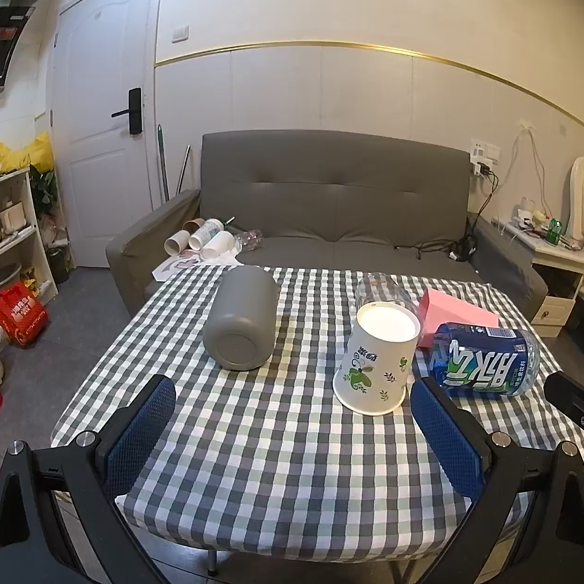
Question: Provide the 3D position vector of the grey cylinder in the camera's frame, axes x right, y down, z forward, in cm.
Answer: (-4.5, 2.5, 24.9)

Question: Where in 3D space is the blue-labelled bottle, relative to the camera? Use the camera axes x right, y down, z forward and give the answer in cm.
Answer: (17.3, 5.9, 21.0)

